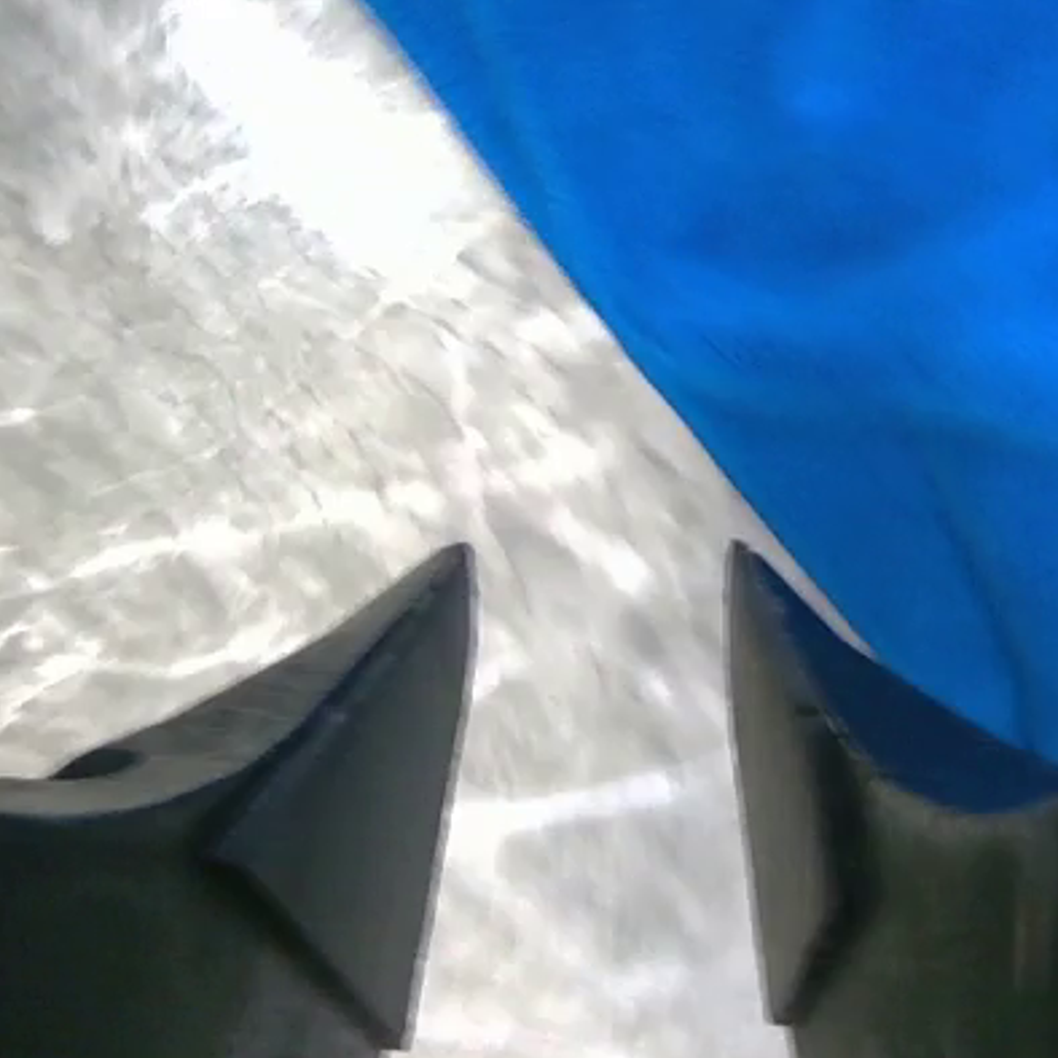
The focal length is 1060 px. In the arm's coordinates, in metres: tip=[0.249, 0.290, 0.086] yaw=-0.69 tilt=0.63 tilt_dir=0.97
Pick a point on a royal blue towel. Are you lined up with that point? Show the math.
Royal blue towel: at (1002, 154)
Going straight down, the gripper lands at: (631, 449)
Error right in the picture ~ 0.068 m
Error up in the picture ~ 0.059 m
Picture right, in the arm's axes = (cos(yaw), sin(yaw)) = (cos(-0.69), sin(-0.69)) = (0.771, -0.637)
Picture up, in the arm's axes = (-sin(yaw), cos(yaw)) = (0.637, 0.771)
Move = error right * picture right + error up * picture up = 0.068 * (0.771, -0.637) + 0.059 * (0.637, 0.771) = (0.090, 0.002) m
Target = tip + move = (0.249, 0.290) + (0.090, 0.002) = (0.339, 0.292) m
Length of the move = sqrt(0.090**2 + 0.002**2) = 0.090 m
Lined up (within 0.02 m)? 0.090 >= 0.02, so no
